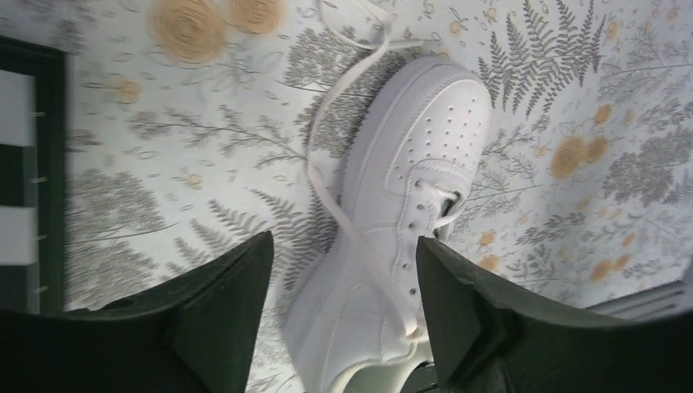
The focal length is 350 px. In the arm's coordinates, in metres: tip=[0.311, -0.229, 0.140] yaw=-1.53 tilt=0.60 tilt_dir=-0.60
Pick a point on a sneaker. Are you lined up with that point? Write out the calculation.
Sneaker: pixel (355, 327)
Spot straight below the gripper: (280, 163)
Gap right in the picture ≈ 0.024 m
Gap up in the picture ≈ -0.089 m
Picture right, in the arm's axes = (cos(yaw), sin(yaw)) = (cos(-1.53), sin(-1.53)) = (0.041, -0.999)
Picture up, in the arm's axes = (-sin(yaw), cos(yaw)) = (0.999, 0.041)
Move = gap right · picture right + gap up · picture up = 0.024 · (0.041, -0.999) + (-0.089) · (0.999, 0.041) = (-0.088, -0.028) m
Goal = tip + move = (0.311, -0.229) + (-0.088, -0.028) = (0.223, -0.257) m
Distance to move = √((-0.088)² + (-0.028)²) = 0.092 m
Lined up (within 0.02 m)? 0.092 ≥ 0.02, so no
